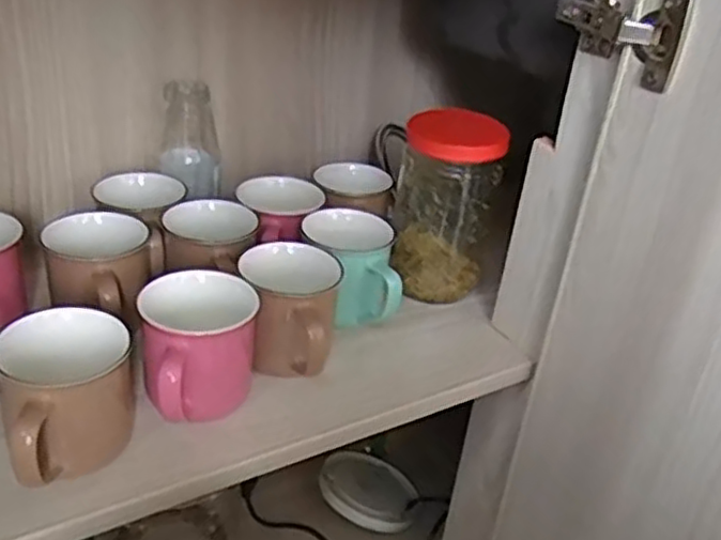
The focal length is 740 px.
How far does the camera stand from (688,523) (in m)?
0.552

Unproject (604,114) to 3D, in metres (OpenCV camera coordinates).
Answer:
(0.183, -0.116, 0.554)

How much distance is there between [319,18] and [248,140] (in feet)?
0.495

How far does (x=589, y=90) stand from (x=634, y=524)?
1.129 ft

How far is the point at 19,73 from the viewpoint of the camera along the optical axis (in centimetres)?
64.7

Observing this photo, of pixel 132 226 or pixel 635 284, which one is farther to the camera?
pixel 132 226

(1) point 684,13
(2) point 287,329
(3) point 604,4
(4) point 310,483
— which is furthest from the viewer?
(4) point 310,483

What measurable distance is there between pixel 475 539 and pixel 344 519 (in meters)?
0.219

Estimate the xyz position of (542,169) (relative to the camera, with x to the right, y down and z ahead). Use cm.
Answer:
(15.3, -8.4, 62.0)

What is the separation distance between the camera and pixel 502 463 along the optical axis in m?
0.762

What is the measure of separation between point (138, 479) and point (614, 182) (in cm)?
41.1

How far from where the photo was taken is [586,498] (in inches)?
24.67

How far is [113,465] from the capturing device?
1.724 feet

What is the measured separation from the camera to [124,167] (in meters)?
0.743

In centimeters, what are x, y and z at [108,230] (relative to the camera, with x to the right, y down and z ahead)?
(-20.8, -3.3, 60.9)

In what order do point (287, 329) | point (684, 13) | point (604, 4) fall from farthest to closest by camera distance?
point (287, 329), point (604, 4), point (684, 13)

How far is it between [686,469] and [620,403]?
0.065m

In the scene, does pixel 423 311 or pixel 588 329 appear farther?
pixel 423 311

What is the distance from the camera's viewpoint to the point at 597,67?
551mm

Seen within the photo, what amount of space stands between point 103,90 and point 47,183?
0.107 m

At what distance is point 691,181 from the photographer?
0.495 meters

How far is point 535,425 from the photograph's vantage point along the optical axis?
2.130ft

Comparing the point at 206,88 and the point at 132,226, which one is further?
the point at 206,88
